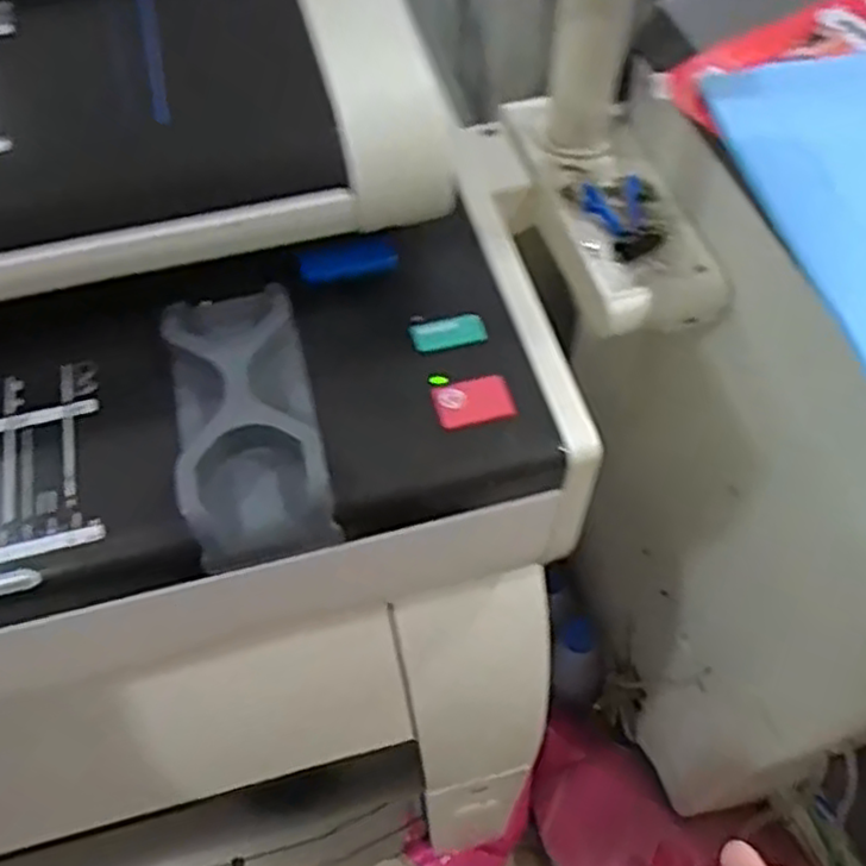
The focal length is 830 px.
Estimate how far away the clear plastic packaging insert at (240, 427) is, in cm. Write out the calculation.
Edges: (214, 302), (267, 561)
True size: about 12.1 cm
Size in the image = sqrt((267 - 214)^2 + (561 - 302)^2) = 264 px
Distance from the camera = focal length * true size / size in the image = 830 * 12.1 / 264 = 38.0 cm
